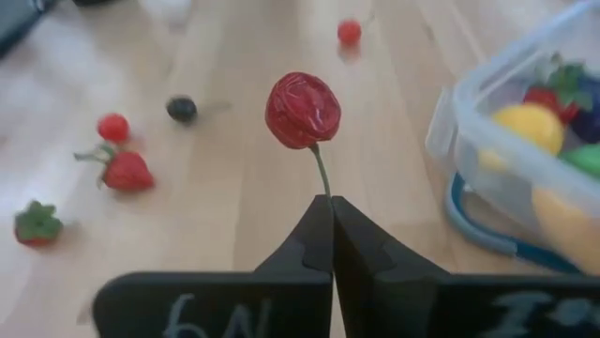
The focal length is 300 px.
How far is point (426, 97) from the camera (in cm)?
27.2
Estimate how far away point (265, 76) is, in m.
0.312
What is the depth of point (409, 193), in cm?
21.6
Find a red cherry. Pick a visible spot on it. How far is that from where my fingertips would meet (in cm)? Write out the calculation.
Where the fingertips would meet: at (328, 218), depth: about 10.9 cm
Red cherry: at (302, 111), depth: about 10.1 cm
Forward = object depth - fingertip depth = 10.1 - 10.9 = -0.8 cm
Right of the fingertips: about -0.9 cm
Down from the fingertips: about -3.7 cm
Total distance = sqrt(forward^2 + right^2 + down^2) = sqrt((-0.8)^2 + (-0.9)^2 + (-3.7)^2) = 3.9 cm
